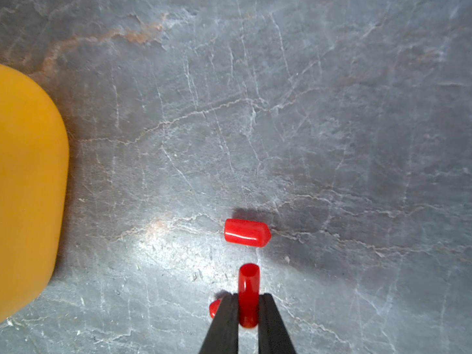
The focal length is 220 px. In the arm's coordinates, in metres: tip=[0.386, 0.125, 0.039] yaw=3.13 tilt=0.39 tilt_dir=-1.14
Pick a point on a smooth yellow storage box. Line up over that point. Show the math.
Smooth yellow storage box: at (4, 139)
Spot straight below the gripper: (249, 311)
Offset right in the image ~ -0.106 m
Offset up in the image ~ 0.069 m
Image right, in the arm's axes = (cos(yaw), sin(yaw)) = (cos(3.13), sin(3.13)) = (-1.000, 0.012)
Image up, in the arm's axes = (-sin(yaw), cos(yaw)) = (-0.012, -1.000)
Move = offset right * image right + offset up * image up = -0.106 * (-1.000, 0.012) + 0.069 * (-0.012, -1.000) = (0.105, -0.070) m
Goal = tip + move = (0.386, 0.125) + (0.105, -0.070) = (0.491, 0.055) m
Length of the move = sqrt(0.105**2 + (-0.070)**2) = 0.126 m
Lined up before the move (within 0.02 m)? 0.126 >= 0.02, so no
